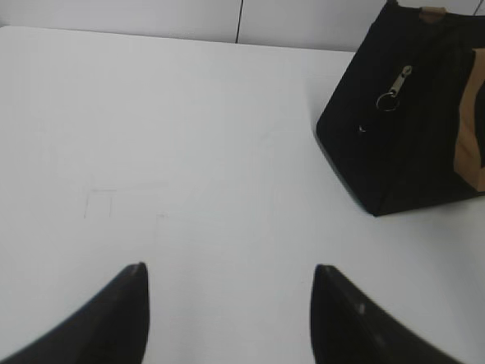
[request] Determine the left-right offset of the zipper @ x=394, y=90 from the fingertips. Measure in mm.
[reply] 160 millimeters right.
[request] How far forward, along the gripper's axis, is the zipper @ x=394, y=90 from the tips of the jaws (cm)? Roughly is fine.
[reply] Approximately 30 centimeters.
